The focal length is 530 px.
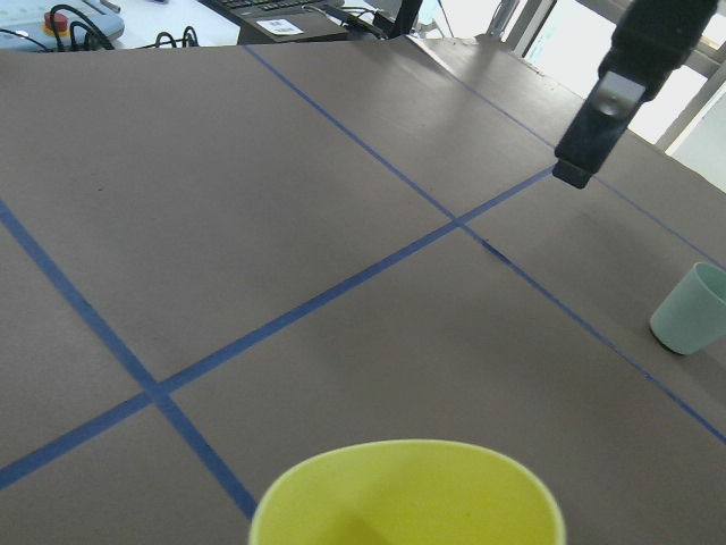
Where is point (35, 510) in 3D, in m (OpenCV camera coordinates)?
(-0.164, 0.118, 0.262)

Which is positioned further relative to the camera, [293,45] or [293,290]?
[293,45]

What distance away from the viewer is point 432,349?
451 millimetres

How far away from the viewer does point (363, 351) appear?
420 mm

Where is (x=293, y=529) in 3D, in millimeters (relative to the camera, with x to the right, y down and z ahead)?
(-20, 74, 153)

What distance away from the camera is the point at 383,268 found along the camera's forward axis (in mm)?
505

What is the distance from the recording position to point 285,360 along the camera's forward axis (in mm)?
385

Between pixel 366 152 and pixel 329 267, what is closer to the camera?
pixel 329 267

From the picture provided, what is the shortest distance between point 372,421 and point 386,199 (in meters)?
0.29

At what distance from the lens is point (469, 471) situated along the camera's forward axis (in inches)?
6.54

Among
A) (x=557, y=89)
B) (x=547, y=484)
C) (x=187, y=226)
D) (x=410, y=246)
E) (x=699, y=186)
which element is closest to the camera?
(x=547, y=484)

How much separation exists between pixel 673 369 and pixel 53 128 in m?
0.66

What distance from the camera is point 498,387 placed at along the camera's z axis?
17.64 inches

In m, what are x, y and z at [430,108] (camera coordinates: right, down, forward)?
(0.107, -0.263, 0.833)

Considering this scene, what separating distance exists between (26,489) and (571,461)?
14.65 inches

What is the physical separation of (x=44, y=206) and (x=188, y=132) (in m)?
0.18

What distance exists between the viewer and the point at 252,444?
32.9 centimetres

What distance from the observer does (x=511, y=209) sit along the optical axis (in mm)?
694

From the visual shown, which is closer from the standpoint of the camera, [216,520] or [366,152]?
[216,520]

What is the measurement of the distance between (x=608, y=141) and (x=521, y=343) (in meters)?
0.30

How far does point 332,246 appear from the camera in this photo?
49.9 centimetres

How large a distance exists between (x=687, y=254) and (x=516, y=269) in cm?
39.7

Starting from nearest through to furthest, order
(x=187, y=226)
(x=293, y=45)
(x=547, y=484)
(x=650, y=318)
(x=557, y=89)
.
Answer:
(x=547, y=484)
(x=187, y=226)
(x=650, y=318)
(x=293, y=45)
(x=557, y=89)
